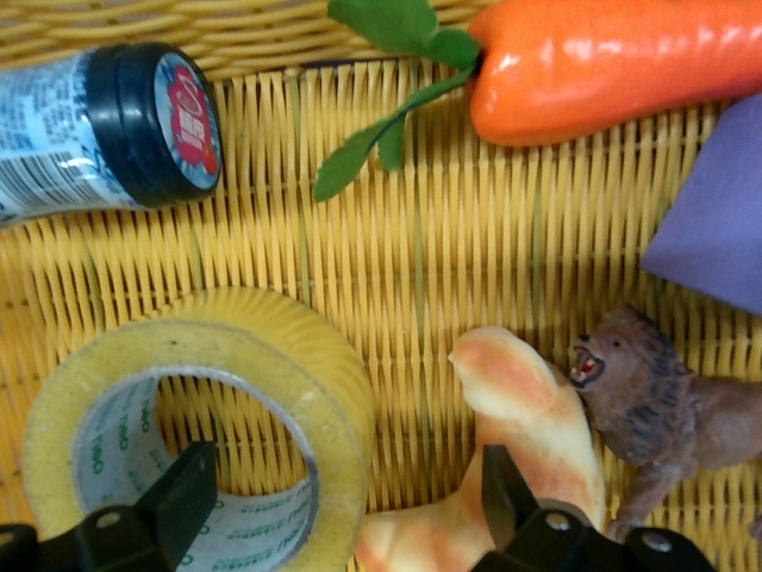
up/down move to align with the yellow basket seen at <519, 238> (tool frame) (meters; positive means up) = 0.077
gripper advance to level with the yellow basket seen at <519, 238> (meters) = 0.016
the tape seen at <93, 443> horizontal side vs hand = left
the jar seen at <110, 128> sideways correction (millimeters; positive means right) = -64
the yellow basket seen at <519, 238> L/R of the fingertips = right
